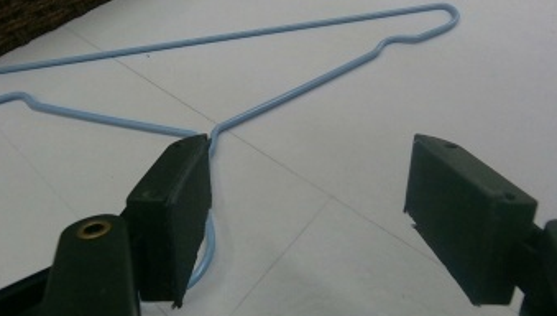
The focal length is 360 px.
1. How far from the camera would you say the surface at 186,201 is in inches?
around 3.1 inches
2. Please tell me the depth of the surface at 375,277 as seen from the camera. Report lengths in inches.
around 6.3 inches
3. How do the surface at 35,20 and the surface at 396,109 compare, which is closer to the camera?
the surface at 396,109
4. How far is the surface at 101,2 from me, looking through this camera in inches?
around 12.8 inches
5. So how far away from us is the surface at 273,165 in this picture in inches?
around 7.9 inches
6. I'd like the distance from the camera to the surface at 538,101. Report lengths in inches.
around 8.4 inches
